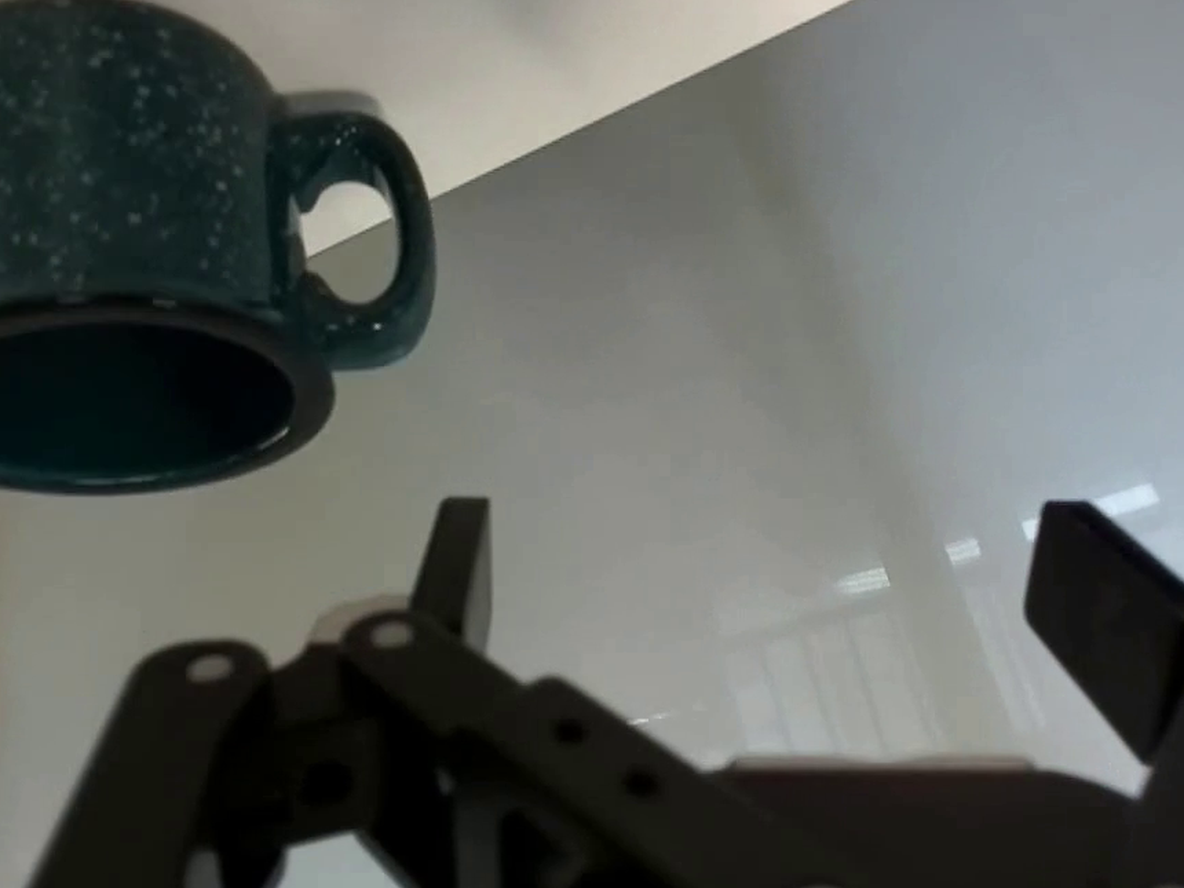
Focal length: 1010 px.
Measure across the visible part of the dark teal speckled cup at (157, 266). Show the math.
True size ≈ 12.3 cm
Edges: (128, 493), (190, 18)
Size in pixels = sqrt((190 - 128)^2 + (493 - 18)^2) = 479 px
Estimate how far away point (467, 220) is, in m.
1.10
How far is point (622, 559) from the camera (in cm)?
97.4
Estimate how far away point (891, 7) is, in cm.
96.8
